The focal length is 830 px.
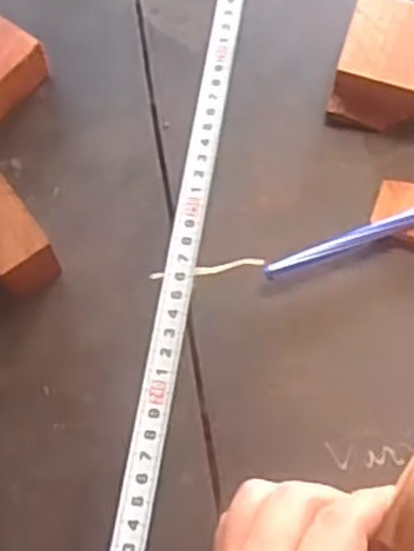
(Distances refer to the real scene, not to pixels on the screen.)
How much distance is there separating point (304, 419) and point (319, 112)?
169 millimetres

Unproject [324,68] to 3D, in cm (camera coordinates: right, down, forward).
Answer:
(6.7, -11.8, 46.3)

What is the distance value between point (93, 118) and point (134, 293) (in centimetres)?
11.1

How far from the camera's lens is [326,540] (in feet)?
1.041

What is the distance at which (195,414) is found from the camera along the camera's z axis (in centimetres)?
39.6

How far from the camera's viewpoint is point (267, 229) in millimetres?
431

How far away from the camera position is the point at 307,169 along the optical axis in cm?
44.4

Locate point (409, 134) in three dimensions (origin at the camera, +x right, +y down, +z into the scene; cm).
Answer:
(11.1, -7.8, 45.3)

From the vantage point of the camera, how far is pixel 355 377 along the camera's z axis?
39.9 cm

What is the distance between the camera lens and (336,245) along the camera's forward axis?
1.355 ft

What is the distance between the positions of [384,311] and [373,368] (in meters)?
0.029

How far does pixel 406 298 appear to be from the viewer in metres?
0.412

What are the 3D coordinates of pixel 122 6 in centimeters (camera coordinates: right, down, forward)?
(-5.1, -16.2, 48.5)

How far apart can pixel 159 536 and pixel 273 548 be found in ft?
0.246

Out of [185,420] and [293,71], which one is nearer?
[185,420]

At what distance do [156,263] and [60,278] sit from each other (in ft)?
0.162

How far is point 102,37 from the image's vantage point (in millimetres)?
477

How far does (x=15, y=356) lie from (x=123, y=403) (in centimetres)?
5.8

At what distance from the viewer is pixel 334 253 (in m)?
0.412
